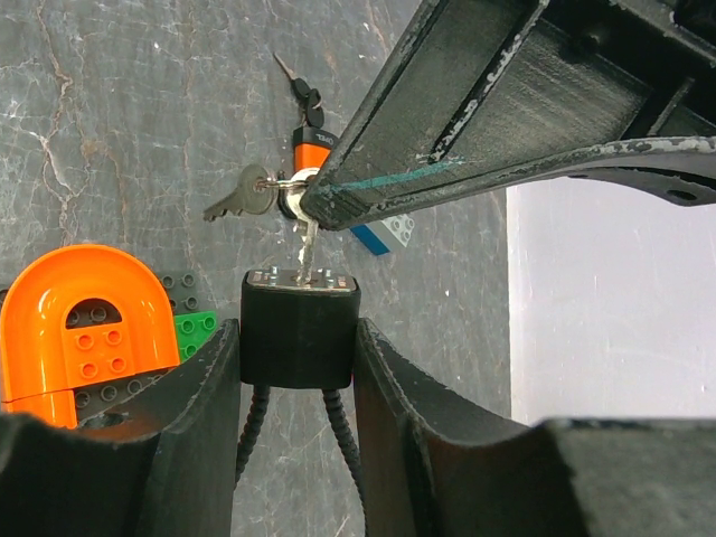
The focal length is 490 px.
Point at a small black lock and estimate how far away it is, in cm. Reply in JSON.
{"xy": [297, 318], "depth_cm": 13.3}
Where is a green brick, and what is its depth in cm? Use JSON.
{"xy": [195, 324], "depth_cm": 31.6}
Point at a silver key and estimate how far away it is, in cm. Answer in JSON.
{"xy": [251, 198], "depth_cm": 13.8}
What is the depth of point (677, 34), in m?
0.103
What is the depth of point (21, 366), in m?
0.248
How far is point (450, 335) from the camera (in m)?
0.560
